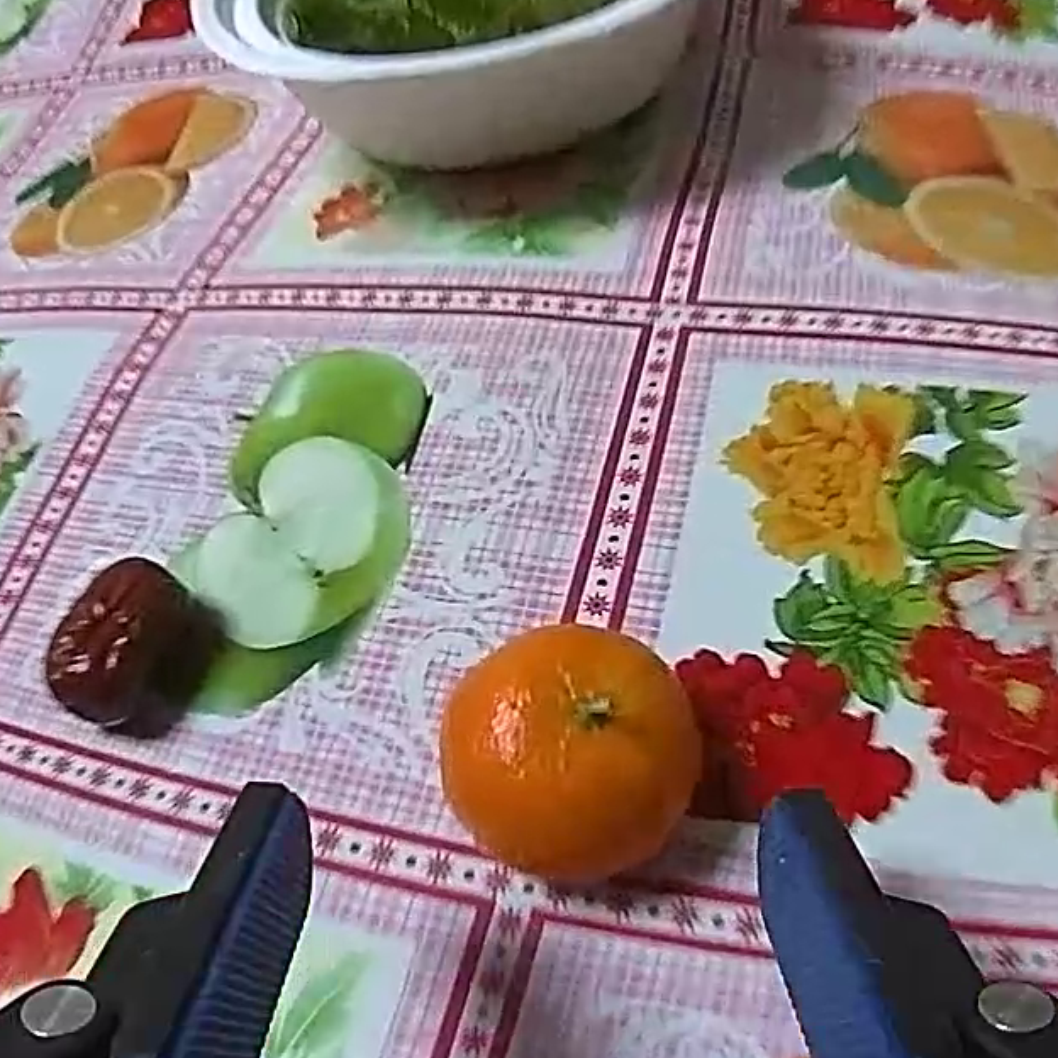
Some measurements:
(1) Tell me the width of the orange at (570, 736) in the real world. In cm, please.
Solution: 3.5 cm.
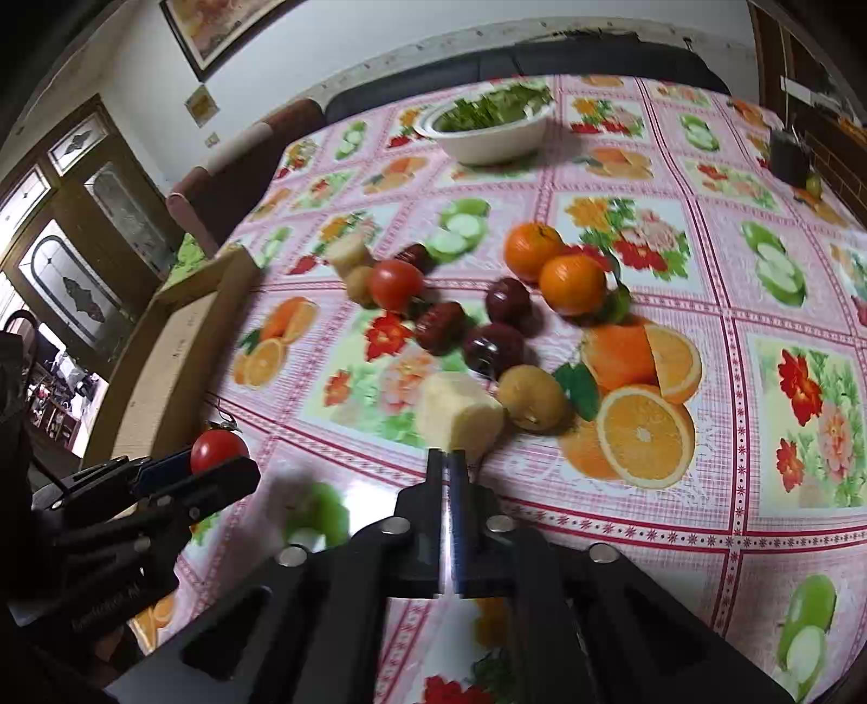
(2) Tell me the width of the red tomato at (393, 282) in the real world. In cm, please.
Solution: 3.1 cm.
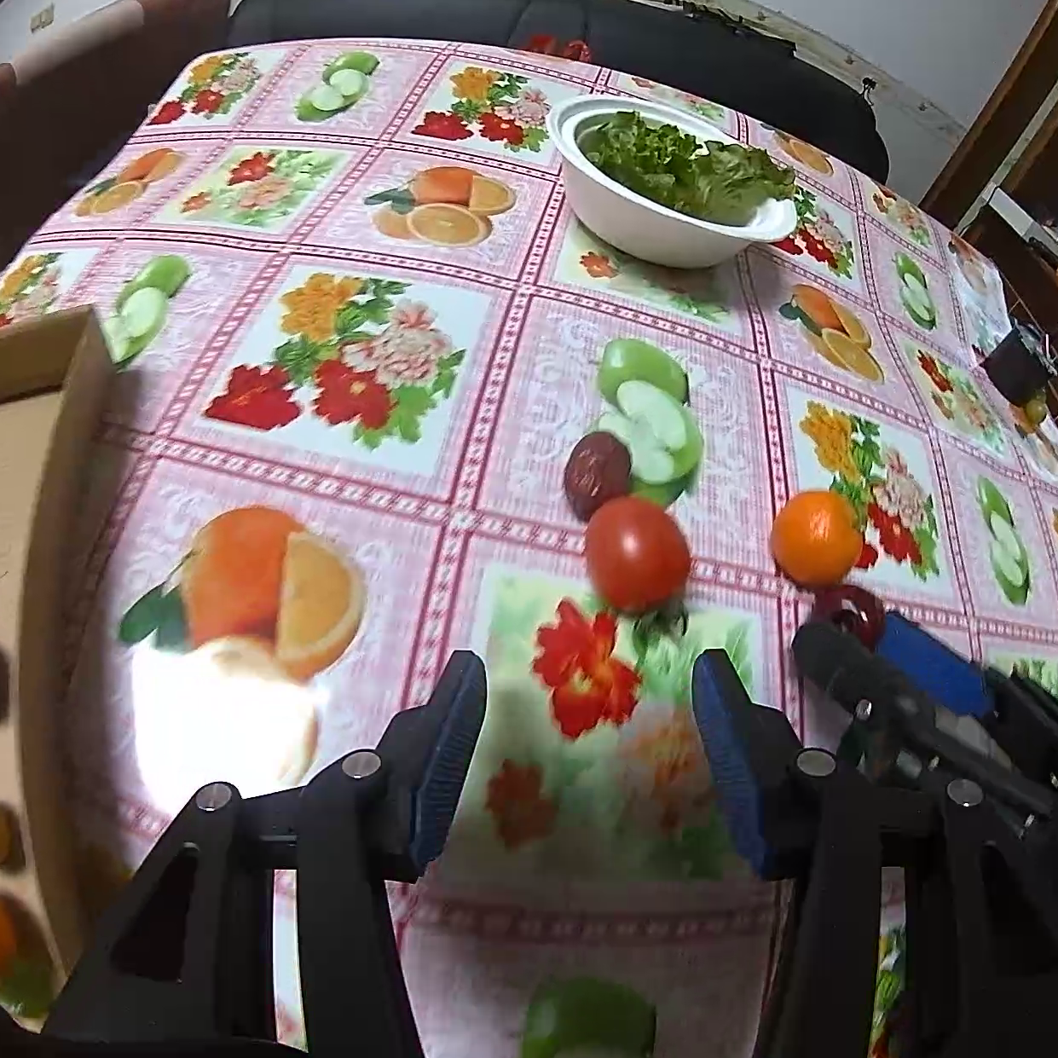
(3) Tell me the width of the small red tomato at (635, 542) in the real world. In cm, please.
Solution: 2.9 cm.
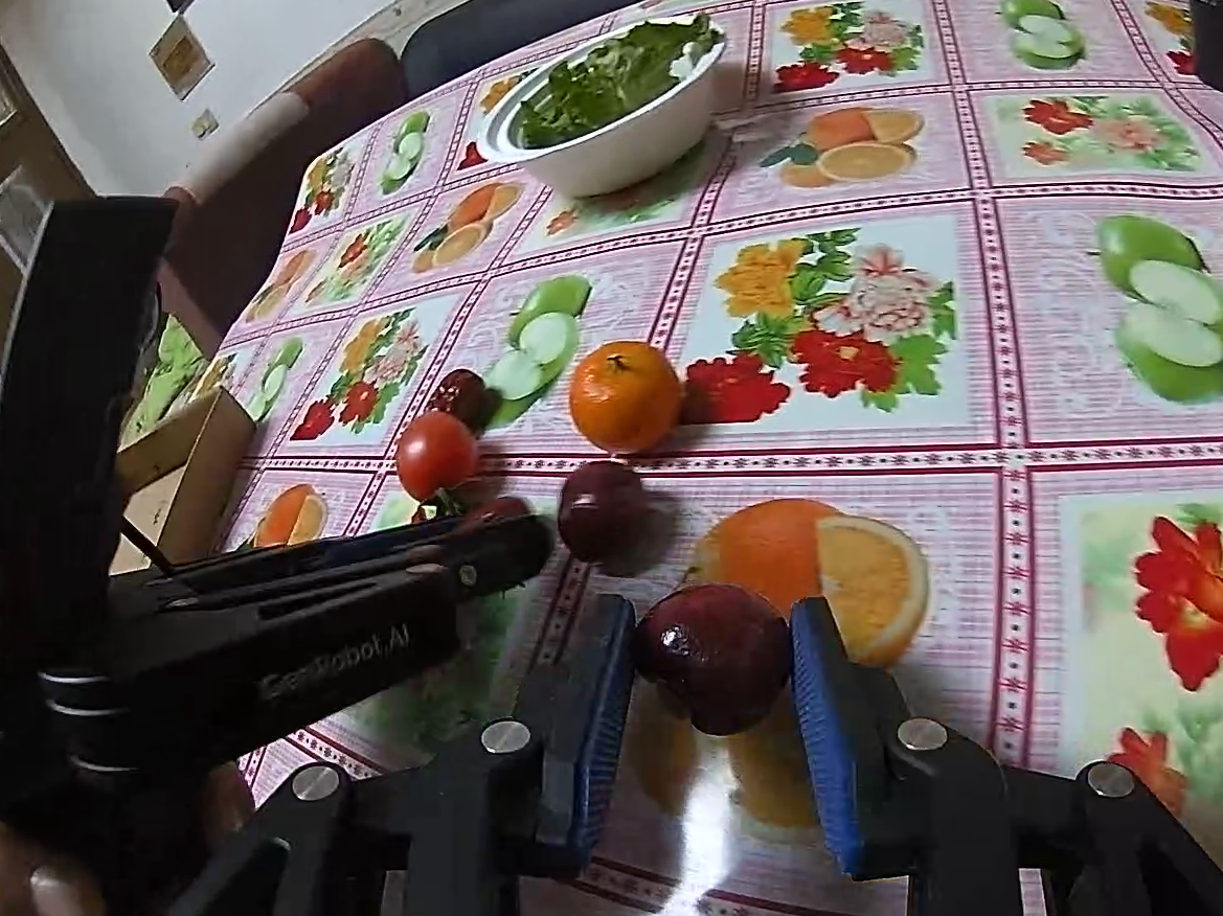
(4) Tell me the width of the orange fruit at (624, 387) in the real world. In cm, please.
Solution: 3.5 cm.
